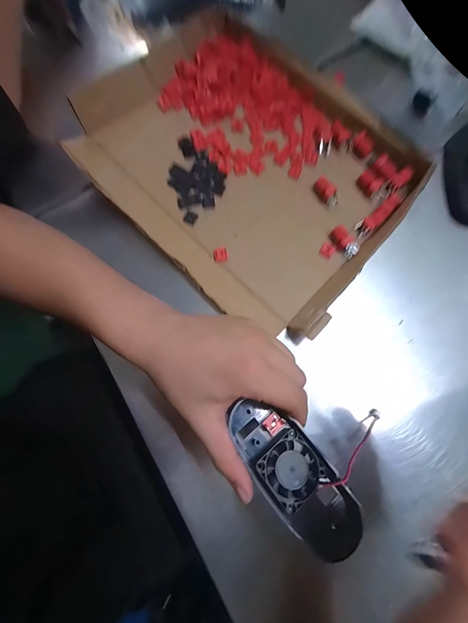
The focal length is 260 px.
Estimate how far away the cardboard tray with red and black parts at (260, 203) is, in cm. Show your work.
Edge pixels: (73, 97), (331, 317)
Physical span ≈ 37.6 cm
Apparent span = √((331 − 73)² + (317 − 97)²) = 339 px
Distance from the camera = focal length × physical span / apparent span = 260 × 37.6 / 339 = 28.8 cm
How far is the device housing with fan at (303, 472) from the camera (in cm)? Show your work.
Edge pixels: (234, 402), (353, 553)
Physical span ≈ 14.0 cm
Apparent span = √((353 − 234)² + (553 − 402)²) = 192 px
Distance from the camera = focal length × physical span / apparent span = 260 × 14.0 / 192 = 19.0 cm
